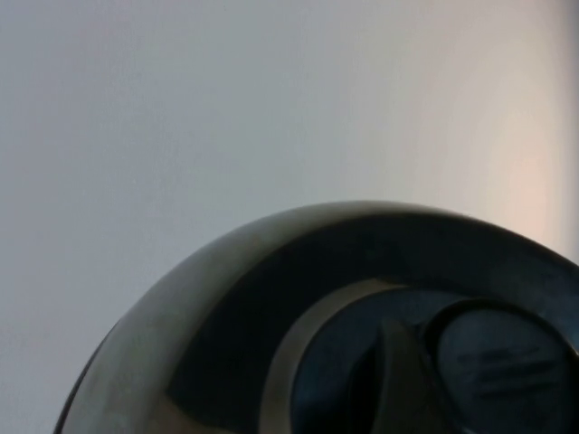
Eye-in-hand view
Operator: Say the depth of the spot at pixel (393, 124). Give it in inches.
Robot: 16.6 inches, roughly.
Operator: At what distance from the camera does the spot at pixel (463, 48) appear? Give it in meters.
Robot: 0.435 meters, roughly.
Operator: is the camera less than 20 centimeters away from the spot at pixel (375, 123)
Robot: no
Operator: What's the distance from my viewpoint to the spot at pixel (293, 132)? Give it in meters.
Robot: That's 0.393 meters.
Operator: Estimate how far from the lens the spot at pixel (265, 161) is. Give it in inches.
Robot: The camera is 15.3 inches from the spot at pixel (265, 161).
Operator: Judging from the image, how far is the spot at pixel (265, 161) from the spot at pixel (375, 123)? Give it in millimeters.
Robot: That's roughly 93 millimeters.
